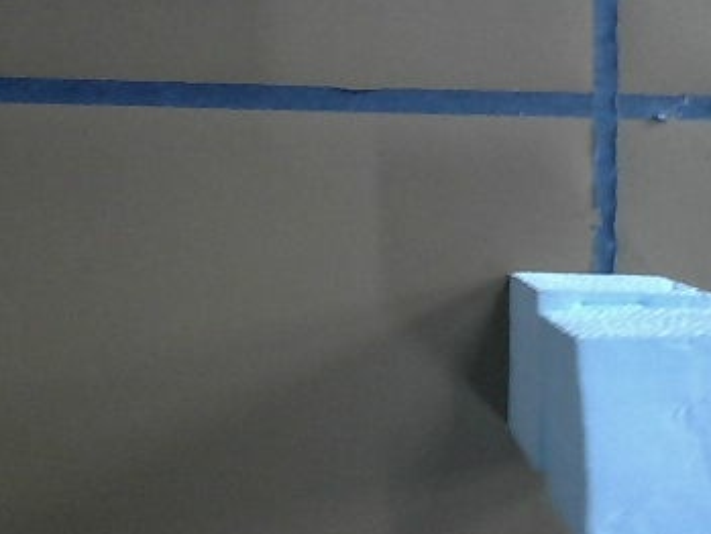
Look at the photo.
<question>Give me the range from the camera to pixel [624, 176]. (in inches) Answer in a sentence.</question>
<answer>In this image, the depth of pixel [624, 176] is roughly 14.2 inches.</answer>
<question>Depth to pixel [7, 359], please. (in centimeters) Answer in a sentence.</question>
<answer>Pixel [7, 359] has a depth from the camera of 36.9 centimeters.</answer>
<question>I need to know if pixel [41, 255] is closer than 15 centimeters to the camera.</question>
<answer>no</answer>
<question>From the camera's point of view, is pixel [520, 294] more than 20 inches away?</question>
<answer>no</answer>
